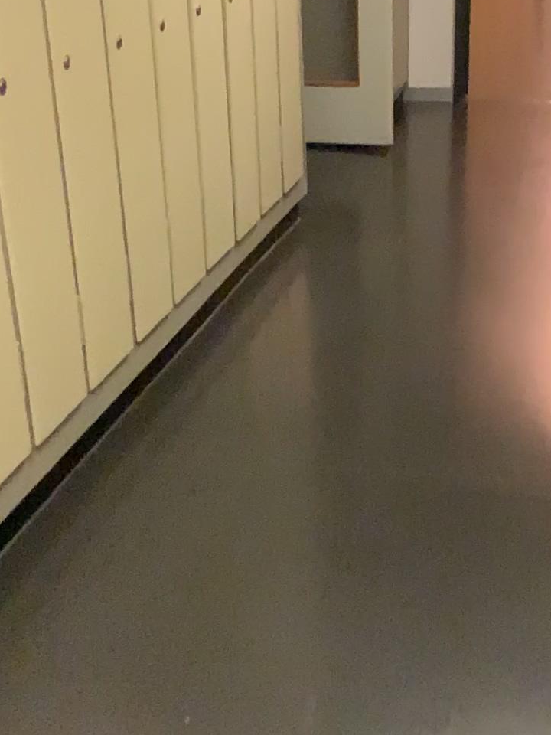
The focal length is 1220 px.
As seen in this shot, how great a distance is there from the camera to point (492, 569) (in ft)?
8.30

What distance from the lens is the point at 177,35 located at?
3.40 metres

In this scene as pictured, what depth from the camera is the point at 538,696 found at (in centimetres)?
214

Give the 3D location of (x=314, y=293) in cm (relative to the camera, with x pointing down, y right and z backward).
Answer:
(-25, 13, -410)

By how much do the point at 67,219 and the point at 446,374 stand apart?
3.94 ft

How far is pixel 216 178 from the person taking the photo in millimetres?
3856

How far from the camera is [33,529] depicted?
276 centimetres

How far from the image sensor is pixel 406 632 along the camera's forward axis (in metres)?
2.35

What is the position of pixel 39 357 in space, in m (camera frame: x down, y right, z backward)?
(-0.02, -0.53, -2.75)

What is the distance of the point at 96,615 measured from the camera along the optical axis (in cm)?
244

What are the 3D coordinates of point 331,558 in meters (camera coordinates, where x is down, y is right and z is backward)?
(0.41, 0.12, -2.60)

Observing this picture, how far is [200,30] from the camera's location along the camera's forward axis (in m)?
3.59

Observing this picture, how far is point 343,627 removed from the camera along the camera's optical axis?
237 centimetres
